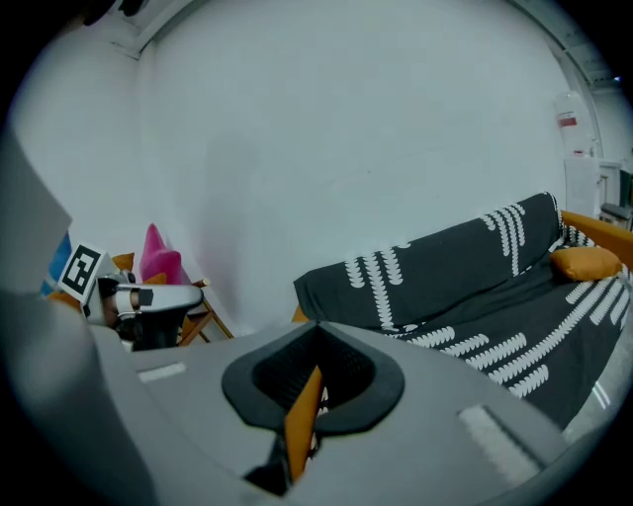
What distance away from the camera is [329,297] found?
1.655 feet

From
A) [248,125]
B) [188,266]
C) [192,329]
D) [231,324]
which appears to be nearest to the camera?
[192,329]

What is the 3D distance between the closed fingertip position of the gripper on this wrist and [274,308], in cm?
63.0

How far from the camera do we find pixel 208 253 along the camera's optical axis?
24.28 inches

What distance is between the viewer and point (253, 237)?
562mm

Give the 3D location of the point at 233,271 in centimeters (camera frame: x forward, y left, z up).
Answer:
(62.8, 38.9, -9.7)

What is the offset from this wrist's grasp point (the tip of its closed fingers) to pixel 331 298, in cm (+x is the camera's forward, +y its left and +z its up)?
(39.7, -5.3, -11.7)

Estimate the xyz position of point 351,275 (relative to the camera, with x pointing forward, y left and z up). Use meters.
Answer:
(0.491, -0.112, -0.084)

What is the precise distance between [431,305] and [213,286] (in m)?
0.989

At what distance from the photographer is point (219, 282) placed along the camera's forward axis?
2.177 ft

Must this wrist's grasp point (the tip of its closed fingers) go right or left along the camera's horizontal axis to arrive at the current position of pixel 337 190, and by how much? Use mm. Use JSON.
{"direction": "right", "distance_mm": 71}

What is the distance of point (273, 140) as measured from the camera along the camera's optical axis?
43.5 centimetres

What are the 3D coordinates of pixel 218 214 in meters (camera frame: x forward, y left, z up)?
(0.548, 0.421, 0.149)

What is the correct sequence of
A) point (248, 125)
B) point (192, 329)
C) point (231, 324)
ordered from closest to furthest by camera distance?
point (192, 329)
point (248, 125)
point (231, 324)

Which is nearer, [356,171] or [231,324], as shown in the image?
[356,171]

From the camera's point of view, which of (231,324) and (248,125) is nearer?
(248,125)

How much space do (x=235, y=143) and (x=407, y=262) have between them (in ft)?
2.456

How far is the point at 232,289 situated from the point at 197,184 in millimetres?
512

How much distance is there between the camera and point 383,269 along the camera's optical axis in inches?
18.39

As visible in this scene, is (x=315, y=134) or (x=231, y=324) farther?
(x=231, y=324)

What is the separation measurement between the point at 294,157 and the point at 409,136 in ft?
1.302

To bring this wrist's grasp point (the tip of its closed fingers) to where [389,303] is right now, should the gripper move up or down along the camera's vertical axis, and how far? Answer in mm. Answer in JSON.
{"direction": "down", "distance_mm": 131}

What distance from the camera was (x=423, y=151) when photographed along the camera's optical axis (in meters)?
0.384

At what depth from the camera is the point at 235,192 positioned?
20.03 inches

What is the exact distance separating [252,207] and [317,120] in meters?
0.383

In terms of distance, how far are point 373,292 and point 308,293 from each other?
22.7 cm

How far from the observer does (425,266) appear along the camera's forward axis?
0.436m
